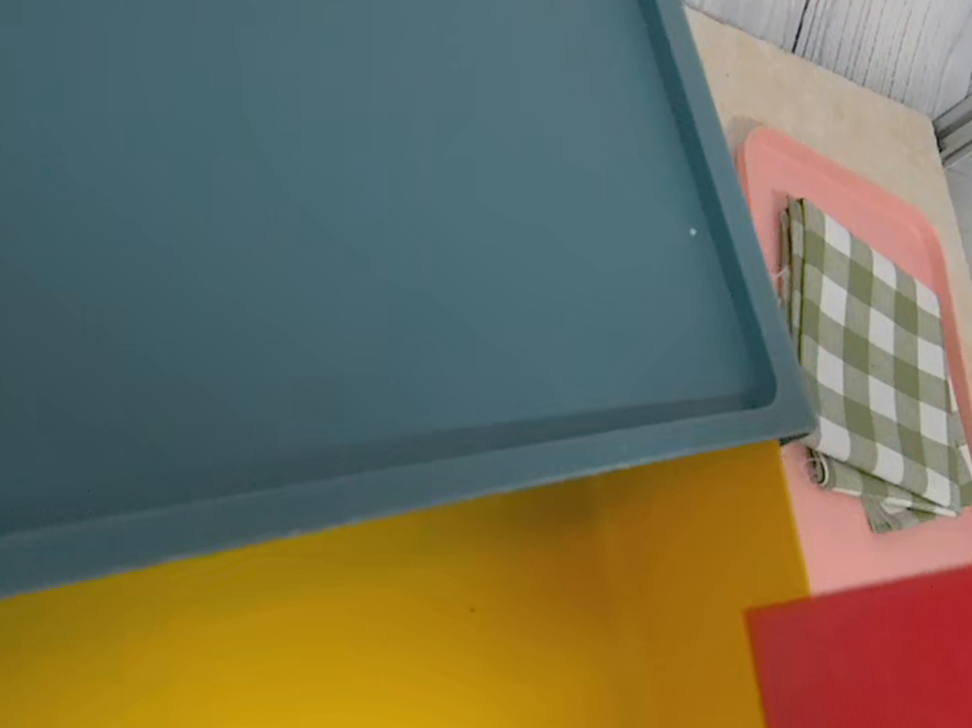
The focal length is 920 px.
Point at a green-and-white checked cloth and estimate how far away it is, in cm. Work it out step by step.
Location: (887, 447)
Opposite edges: (839, 224), (904, 527)
Size in the image = sqrt((904 - 839)^2 + (527 - 224)^2) = 310 px
Physical size: about 19.0 cm
Depth = focal length * physical size / size in the image = 920 * 19.0 / 310 = 56.4 cm
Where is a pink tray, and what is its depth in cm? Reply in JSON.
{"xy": [787, 173], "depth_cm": 61.6}
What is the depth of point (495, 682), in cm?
21.4
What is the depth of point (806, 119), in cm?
65.4
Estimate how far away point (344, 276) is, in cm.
13.9
